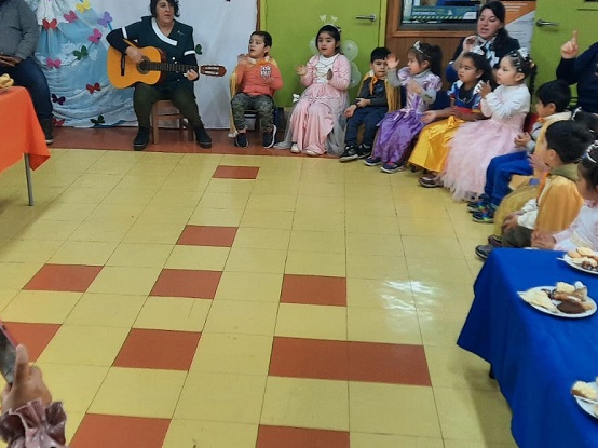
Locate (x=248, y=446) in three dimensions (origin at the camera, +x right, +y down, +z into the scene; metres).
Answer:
(-0.18, 0.78, 2.58)

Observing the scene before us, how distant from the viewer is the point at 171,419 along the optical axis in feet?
8.88

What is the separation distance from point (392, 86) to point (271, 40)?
4.18 feet

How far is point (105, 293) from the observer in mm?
3631

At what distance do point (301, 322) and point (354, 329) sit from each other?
0.25 meters

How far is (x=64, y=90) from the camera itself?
6.80m

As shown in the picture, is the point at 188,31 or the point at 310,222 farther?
the point at 188,31

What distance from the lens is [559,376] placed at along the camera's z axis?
1887 mm

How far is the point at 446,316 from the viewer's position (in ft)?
11.5

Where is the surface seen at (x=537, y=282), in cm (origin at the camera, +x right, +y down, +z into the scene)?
(75, 18, 237)

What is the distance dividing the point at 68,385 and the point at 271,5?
4.59 meters

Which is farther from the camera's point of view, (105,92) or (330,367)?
(105,92)

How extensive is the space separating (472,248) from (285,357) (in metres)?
1.62

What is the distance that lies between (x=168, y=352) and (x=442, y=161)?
292cm

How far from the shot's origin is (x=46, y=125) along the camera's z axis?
6.35 meters

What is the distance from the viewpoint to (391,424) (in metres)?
2.73

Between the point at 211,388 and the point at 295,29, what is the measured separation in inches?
176

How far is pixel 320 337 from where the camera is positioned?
130 inches

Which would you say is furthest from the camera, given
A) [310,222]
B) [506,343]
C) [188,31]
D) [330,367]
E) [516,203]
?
[188,31]

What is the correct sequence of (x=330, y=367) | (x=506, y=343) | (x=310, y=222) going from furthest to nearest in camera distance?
1. (x=310, y=222)
2. (x=330, y=367)
3. (x=506, y=343)

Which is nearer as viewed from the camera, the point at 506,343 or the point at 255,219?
the point at 506,343

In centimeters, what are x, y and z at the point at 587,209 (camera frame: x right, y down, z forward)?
(107, -6, 276)

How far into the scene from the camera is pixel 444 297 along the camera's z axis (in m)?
3.69
